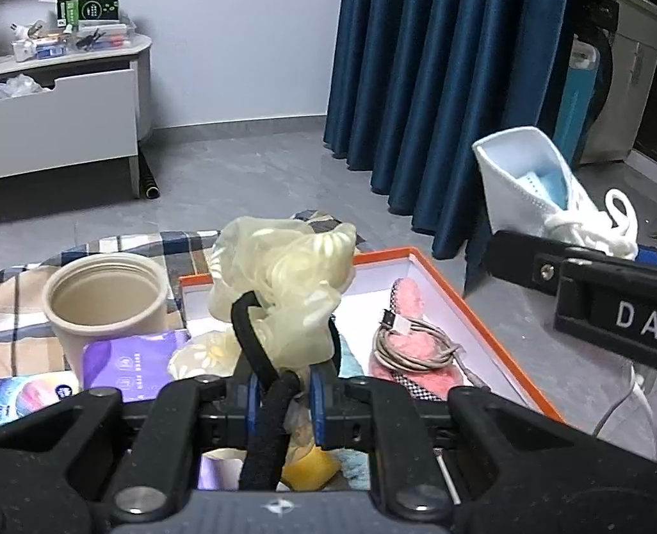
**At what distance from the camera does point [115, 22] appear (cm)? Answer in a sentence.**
Point [115, 22] sits 117.2 centimeters from the camera.

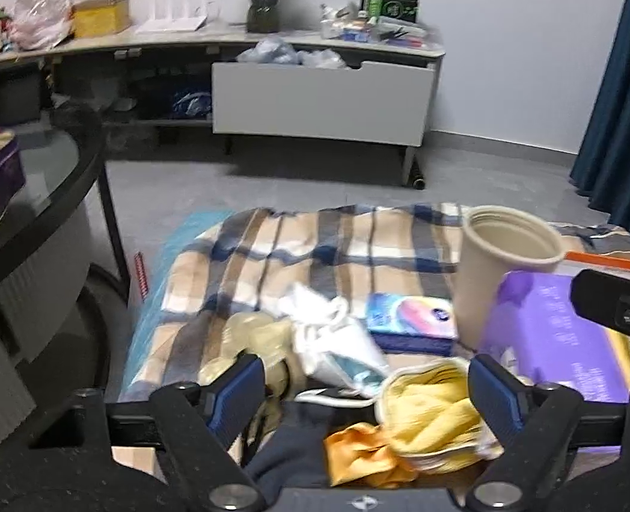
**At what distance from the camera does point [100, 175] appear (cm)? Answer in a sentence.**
Point [100, 175] sits 70.6 centimeters from the camera.

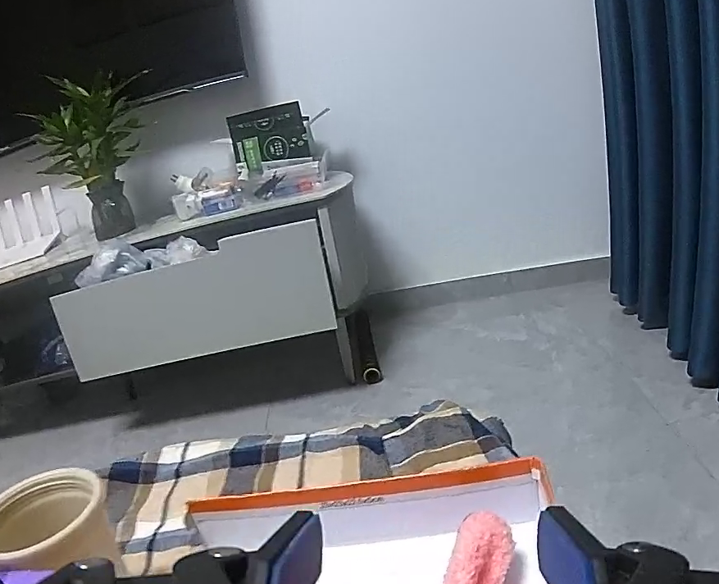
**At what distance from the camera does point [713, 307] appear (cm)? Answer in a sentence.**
Point [713, 307] sits 103.5 centimeters from the camera.

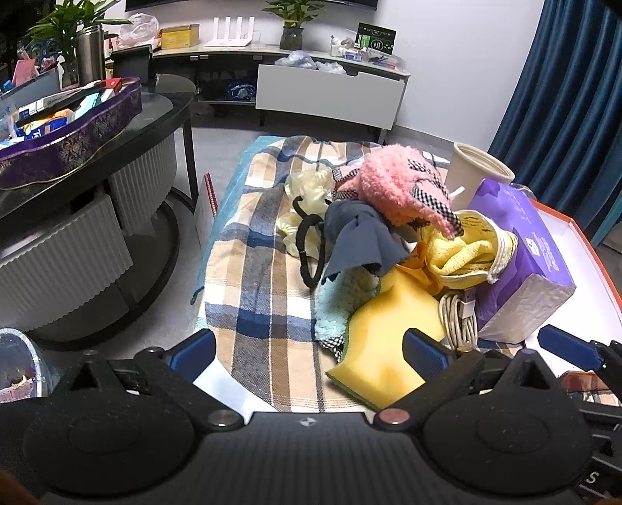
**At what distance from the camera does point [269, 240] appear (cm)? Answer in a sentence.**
Point [269, 240] sits 28.6 centimeters from the camera.

